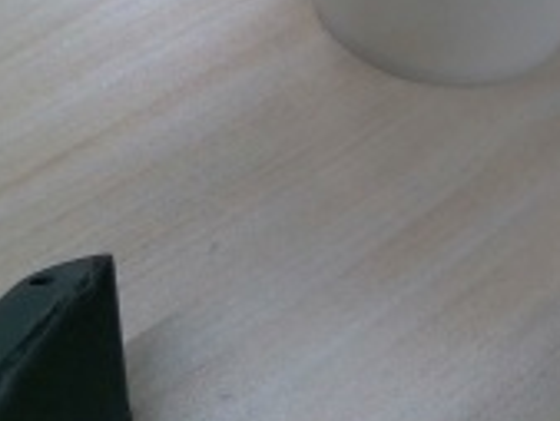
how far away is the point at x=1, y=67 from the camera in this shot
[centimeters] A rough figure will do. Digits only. 15
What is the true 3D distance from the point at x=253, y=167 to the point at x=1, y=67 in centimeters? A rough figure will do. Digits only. 6
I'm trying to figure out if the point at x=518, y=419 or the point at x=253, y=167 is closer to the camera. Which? point at x=518, y=419
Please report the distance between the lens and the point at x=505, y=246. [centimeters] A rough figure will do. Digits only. 12
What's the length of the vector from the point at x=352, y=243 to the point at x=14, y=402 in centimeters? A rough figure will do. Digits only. 7
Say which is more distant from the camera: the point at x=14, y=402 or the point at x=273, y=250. point at x=273, y=250
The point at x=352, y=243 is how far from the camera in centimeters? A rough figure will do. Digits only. 12
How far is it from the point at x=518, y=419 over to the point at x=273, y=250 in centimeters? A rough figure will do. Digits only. 5
